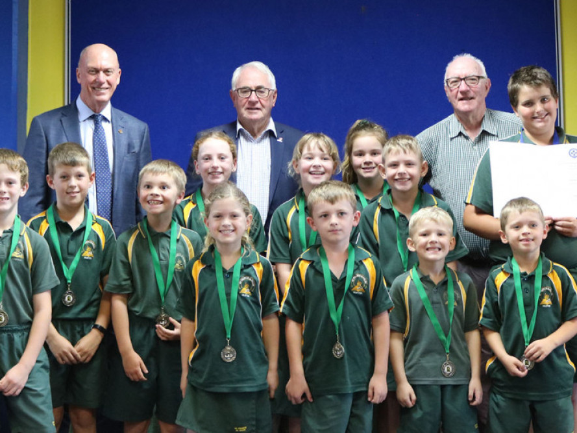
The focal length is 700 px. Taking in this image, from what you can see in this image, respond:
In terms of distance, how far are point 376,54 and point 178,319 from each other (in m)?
2.80

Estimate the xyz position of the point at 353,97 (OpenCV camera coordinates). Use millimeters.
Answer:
(501, -922, 5430)

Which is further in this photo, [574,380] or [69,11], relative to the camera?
[69,11]

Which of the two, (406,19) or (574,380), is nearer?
(574,380)

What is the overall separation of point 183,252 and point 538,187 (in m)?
1.91

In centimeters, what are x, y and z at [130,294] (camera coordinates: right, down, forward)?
(-84, 41, 372)

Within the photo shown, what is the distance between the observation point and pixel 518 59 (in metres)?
5.43

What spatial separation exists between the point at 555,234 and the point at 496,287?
1.47ft

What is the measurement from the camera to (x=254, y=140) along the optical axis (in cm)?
457

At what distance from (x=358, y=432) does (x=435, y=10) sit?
11.2 ft

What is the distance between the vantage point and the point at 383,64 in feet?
17.8

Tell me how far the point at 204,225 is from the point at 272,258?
456 mm

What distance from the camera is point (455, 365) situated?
137 inches

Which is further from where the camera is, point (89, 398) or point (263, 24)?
point (263, 24)

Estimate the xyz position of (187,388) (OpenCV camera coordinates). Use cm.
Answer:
(-49, 84, 343)

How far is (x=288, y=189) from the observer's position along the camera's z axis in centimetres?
445

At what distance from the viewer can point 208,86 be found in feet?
17.5

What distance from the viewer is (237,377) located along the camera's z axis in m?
3.32

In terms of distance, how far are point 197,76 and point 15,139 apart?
4.72 ft

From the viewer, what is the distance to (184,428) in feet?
12.6

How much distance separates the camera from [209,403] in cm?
335
